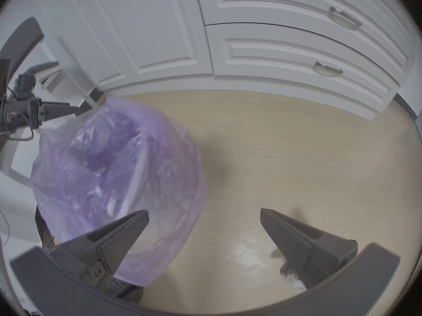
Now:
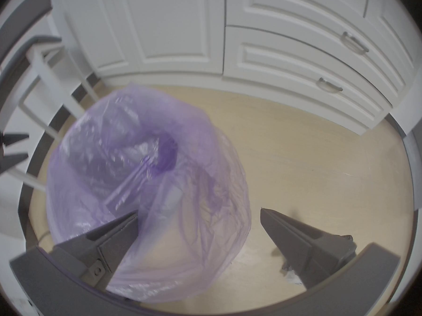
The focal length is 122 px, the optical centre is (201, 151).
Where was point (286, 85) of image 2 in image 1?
[280, 75]
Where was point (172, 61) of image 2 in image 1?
[163, 68]
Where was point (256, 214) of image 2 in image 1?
[255, 214]
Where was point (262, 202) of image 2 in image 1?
[262, 202]
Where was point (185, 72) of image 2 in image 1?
[177, 76]
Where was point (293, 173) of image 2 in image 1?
[295, 169]
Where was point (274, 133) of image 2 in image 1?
[272, 127]
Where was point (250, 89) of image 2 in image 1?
[244, 84]
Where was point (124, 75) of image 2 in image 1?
[124, 87]
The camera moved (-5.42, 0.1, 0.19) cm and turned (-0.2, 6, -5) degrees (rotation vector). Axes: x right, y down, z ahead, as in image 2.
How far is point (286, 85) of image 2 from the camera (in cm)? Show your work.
Match in image 1: (280, 75)
Lens distortion: too large to triangulate
Estimated depth ≈ 35.8 cm
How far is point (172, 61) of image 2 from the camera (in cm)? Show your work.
Match in image 1: (163, 68)
Lens distortion: too large to triangulate
Estimated depth ≈ 41.7 cm
